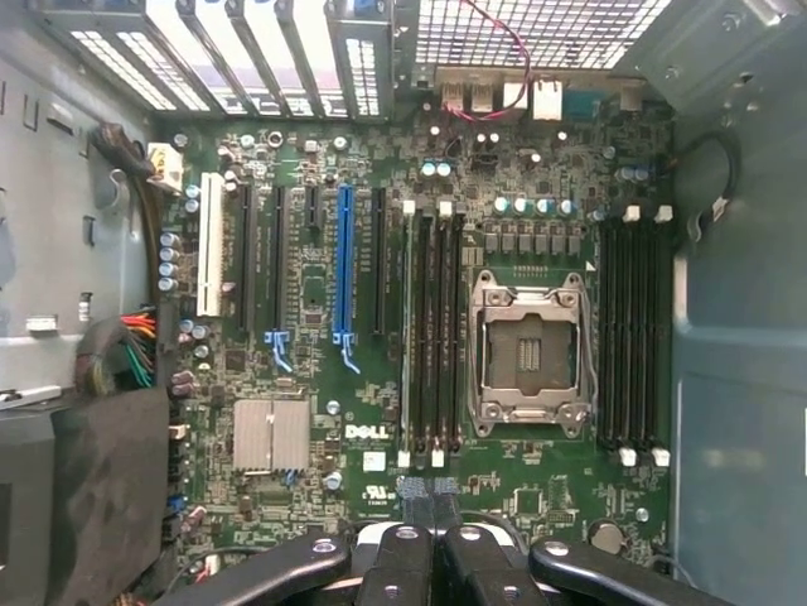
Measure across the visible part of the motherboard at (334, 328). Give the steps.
Real span ≈ 26.1 cm
Edge pixels: (179, 328), (599, 330)
Span in pixels = √((599 - 179)² + (330 - 328)²) = 420 px
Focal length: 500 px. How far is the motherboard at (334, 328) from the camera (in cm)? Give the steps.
Depth = focal length × real span / span in pixels = 500 × 26.1 / 420 = 31.1 cm
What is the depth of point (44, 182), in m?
0.219
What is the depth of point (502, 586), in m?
0.077
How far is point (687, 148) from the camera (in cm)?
29.6
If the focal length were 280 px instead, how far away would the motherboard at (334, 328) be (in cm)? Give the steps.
Depth = focal length × real span / span in pixels = 280 × 26.1 / 420 = 17.4 cm
